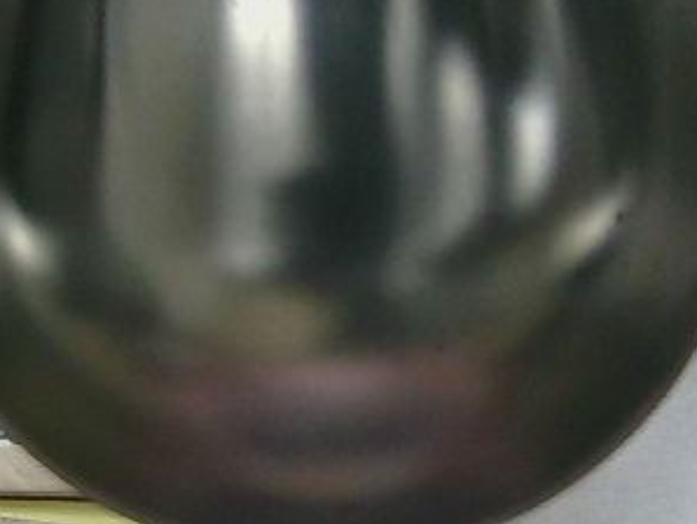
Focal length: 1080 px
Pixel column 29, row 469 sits 0.467 metres from the camera.
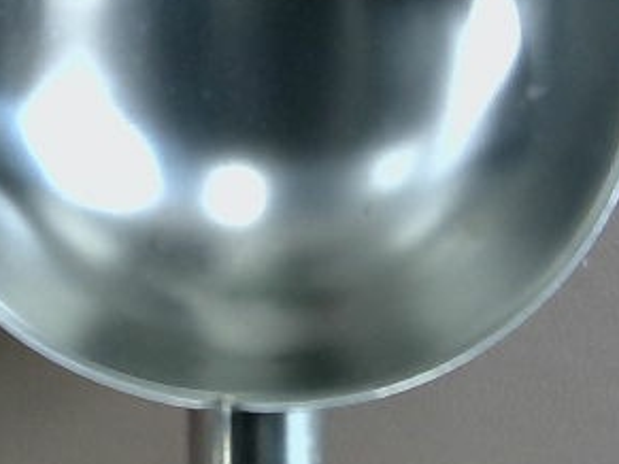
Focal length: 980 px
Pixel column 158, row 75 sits 0.132 metres from the camera.
